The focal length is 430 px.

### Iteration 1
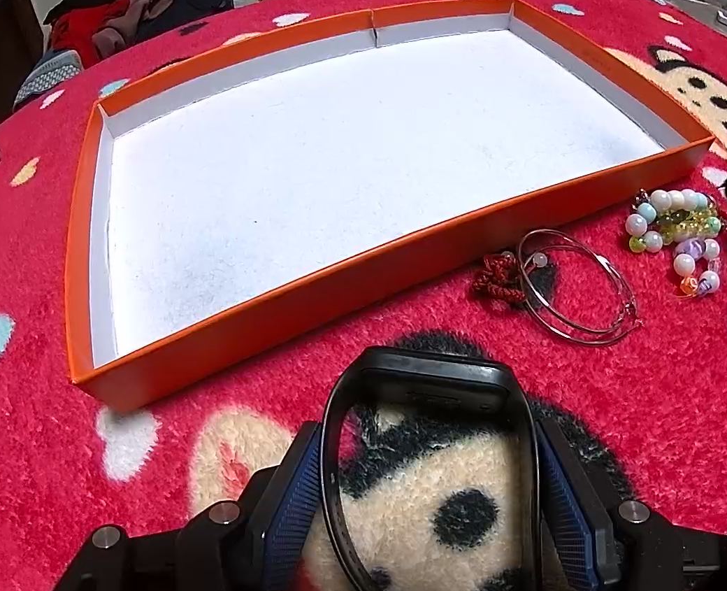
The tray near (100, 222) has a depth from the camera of 17.7 cm.
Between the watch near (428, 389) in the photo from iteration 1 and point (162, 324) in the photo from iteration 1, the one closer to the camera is the watch near (428, 389) in the photo from iteration 1.

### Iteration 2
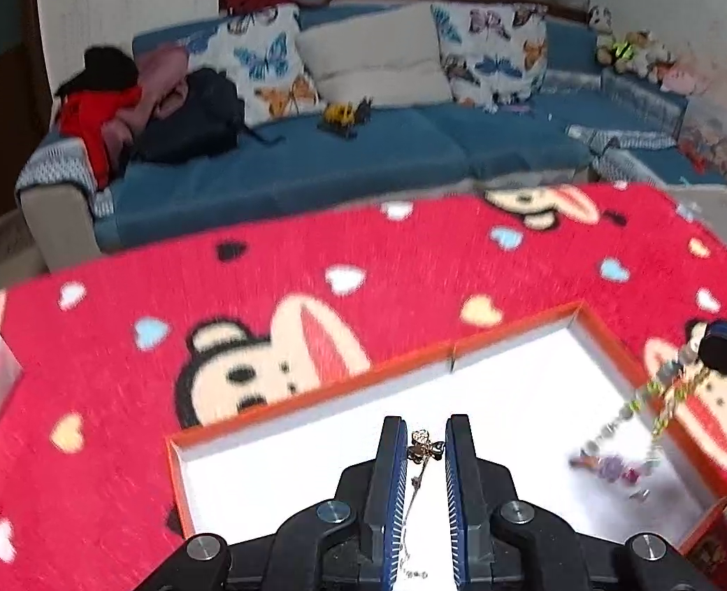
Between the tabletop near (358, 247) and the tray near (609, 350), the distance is 23.1 cm.

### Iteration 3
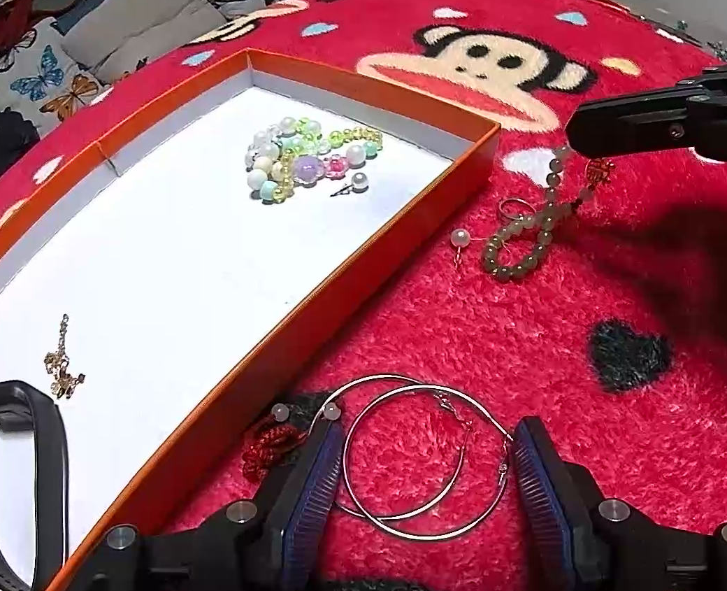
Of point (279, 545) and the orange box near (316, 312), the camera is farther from the orange box near (316, 312).
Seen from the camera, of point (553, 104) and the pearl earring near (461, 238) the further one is point (553, 104).
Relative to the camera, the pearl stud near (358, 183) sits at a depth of 18.8 cm.

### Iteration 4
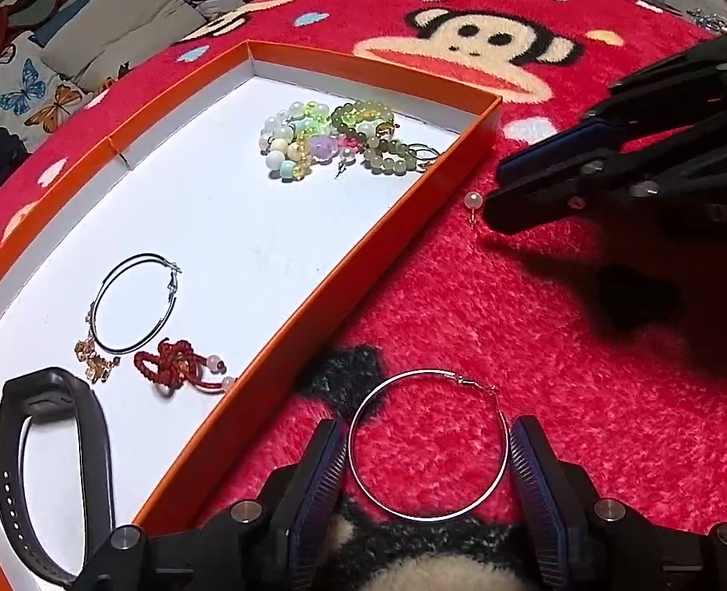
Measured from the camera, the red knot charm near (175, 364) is 14.9 cm away.
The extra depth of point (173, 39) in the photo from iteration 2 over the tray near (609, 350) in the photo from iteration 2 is 101.6 cm.
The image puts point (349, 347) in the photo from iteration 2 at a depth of 31.1 cm.
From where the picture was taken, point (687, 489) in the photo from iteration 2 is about 21.4 cm away.
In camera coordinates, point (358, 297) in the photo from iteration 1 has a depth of 14.2 cm.
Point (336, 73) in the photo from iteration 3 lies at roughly 21.4 cm from the camera.
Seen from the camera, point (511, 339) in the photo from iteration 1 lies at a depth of 13.8 cm.
